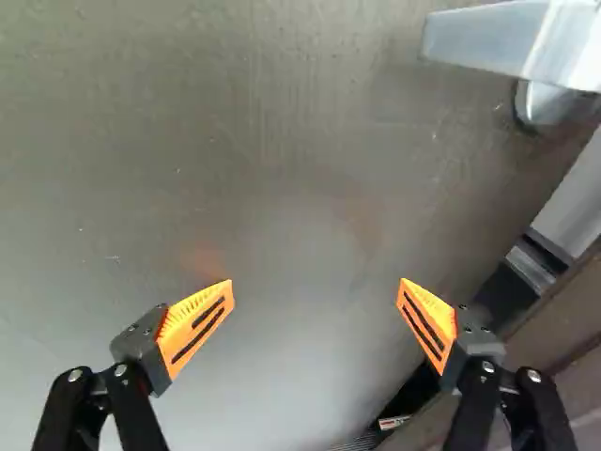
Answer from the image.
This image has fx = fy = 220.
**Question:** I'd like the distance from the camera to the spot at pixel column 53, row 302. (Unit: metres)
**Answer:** 0.208 m

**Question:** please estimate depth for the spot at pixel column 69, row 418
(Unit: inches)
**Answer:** 3.2 in

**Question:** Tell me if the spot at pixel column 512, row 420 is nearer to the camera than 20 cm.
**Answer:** yes

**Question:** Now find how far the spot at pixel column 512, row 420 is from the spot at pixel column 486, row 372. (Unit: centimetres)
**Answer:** 2.6 cm

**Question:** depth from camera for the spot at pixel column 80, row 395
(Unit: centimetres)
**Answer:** 8.9 cm

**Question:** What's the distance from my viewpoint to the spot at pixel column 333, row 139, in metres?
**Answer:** 0.197 m

